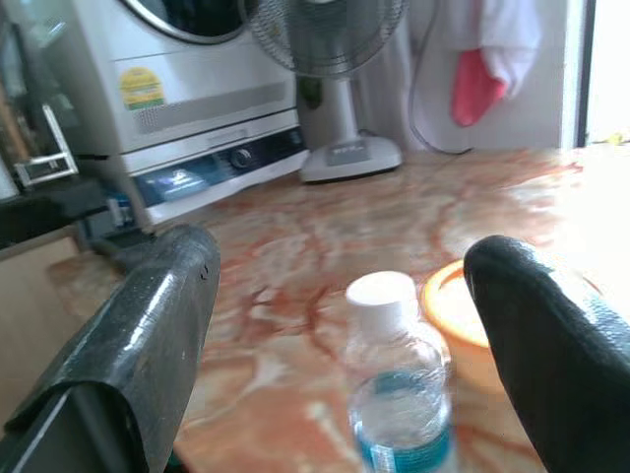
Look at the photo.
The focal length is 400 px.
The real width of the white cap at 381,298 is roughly 3 cm.
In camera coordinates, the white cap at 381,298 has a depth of 18 cm.
